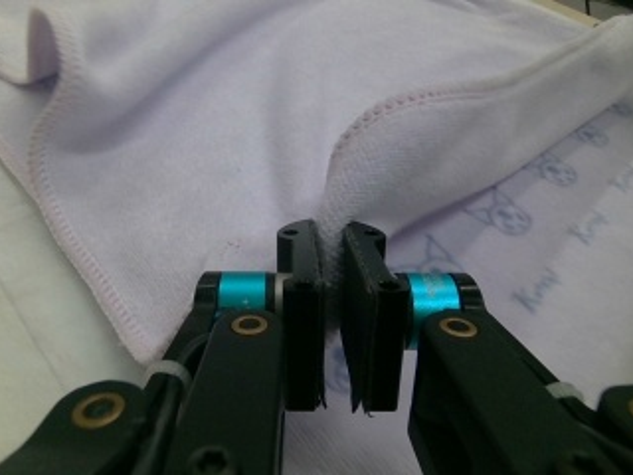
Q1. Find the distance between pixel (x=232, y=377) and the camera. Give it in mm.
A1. 58 mm

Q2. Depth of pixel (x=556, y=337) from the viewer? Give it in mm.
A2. 158 mm

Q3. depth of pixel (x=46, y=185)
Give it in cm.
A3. 14.5 cm

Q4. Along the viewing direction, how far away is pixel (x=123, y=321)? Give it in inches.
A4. 4.3 in

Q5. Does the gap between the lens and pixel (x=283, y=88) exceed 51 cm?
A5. no

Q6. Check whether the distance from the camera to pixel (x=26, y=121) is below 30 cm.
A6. yes

